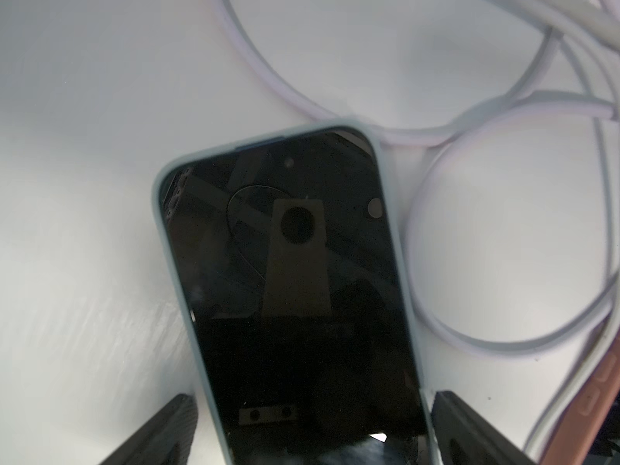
Per the end effector's camera, does it need to go up or down to point at the phone at [300, 343]?
Up

